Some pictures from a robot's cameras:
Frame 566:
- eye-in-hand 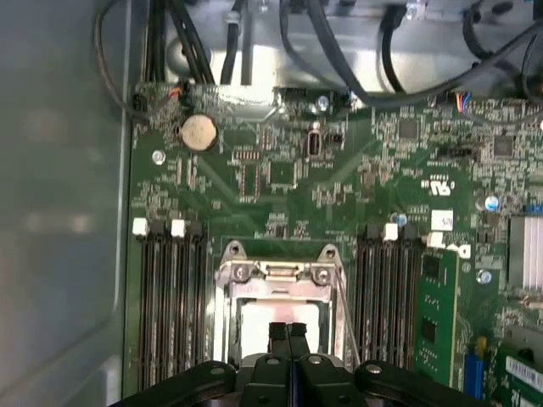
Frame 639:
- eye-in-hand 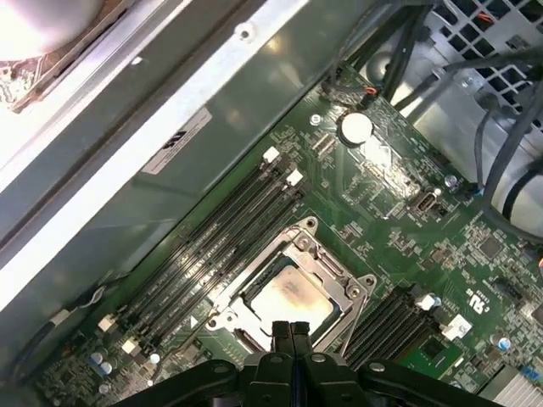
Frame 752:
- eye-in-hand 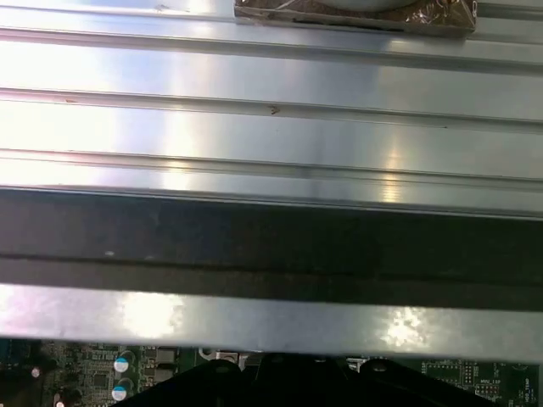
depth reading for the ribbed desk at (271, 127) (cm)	22.3
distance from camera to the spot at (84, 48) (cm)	21.9
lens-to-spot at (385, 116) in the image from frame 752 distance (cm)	22.3
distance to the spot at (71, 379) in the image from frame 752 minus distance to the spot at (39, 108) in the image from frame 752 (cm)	-3.4
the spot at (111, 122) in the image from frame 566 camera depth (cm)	17.6
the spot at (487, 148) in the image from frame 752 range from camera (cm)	22.3
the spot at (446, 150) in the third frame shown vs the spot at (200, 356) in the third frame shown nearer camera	spot at (200, 356) in the third frame shown
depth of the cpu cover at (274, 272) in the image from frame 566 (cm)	19.1
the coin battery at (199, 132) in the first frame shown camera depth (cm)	19.0
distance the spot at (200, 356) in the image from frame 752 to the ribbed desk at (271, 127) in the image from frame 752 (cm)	14.6
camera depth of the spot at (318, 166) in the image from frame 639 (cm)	22.6
